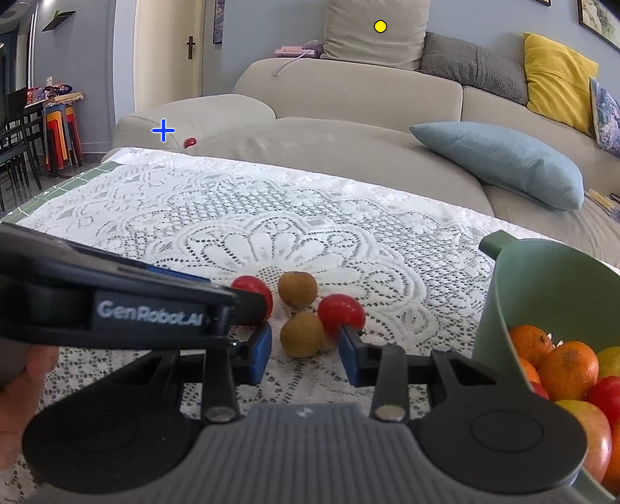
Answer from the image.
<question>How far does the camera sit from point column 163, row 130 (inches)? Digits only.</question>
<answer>26.1</answer>
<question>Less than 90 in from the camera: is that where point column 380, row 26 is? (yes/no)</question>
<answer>yes</answer>
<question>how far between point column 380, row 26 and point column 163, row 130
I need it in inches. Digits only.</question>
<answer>38.2</answer>
